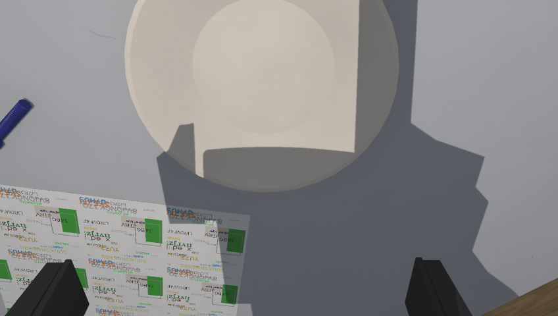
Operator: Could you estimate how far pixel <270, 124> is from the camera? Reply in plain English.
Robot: The distance from the camera to pixel <270, 124> is 26.2 centimeters.
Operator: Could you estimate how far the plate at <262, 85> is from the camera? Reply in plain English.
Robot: The distance from the camera to the plate at <262, 85> is 24.8 centimeters.
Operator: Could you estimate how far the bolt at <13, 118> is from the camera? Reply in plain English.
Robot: The distance from the camera to the bolt at <13, 118> is 25.7 centimeters.
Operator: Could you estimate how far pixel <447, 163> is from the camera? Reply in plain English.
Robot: The distance from the camera to pixel <447, 163> is 28.0 centimeters.
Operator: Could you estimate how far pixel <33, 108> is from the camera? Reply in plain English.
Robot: The distance from the camera to pixel <33, 108> is 26.4 centimeters.
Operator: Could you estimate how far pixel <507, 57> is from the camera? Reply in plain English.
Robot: The distance from the camera to pixel <507, 57> is 24.0 centimeters.
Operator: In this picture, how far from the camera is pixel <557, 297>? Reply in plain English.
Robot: By my estimate, pixel <557, 297> is 133.5 centimeters from the camera.
